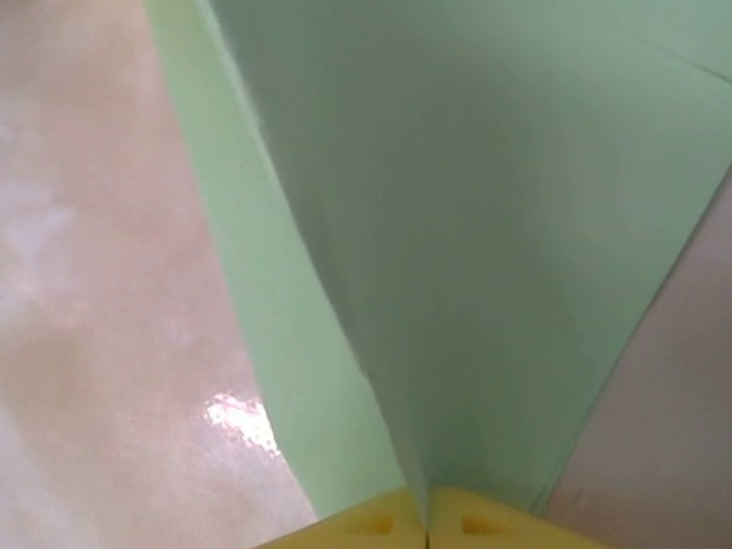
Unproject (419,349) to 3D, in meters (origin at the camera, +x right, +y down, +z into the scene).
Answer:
(0.007, 0.009, 0.091)

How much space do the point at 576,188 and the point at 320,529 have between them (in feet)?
0.157

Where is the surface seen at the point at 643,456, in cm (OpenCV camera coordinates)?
(3.3, 2.2, 8.3)

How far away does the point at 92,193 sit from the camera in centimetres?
11.5

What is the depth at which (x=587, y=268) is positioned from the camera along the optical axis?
84 mm

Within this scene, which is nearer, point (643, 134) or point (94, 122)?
point (643, 134)

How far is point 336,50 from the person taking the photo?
0.278 feet

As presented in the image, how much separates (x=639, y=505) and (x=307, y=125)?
60mm

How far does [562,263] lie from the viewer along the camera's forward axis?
0.085 meters

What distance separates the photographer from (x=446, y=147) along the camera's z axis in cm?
8.7

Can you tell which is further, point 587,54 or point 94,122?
point 94,122

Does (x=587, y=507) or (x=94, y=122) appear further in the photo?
(x=94, y=122)

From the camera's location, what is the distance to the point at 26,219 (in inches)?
4.76

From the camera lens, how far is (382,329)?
0.091m

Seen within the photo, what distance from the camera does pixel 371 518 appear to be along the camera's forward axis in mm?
82

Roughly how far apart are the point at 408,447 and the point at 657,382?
0.104ft

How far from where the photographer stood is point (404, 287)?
90mm

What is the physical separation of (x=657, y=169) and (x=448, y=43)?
2.9 centimetres

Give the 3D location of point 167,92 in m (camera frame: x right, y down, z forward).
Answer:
(-0.029, -0.027, 0.107)

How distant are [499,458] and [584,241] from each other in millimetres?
29

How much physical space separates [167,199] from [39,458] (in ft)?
0.165
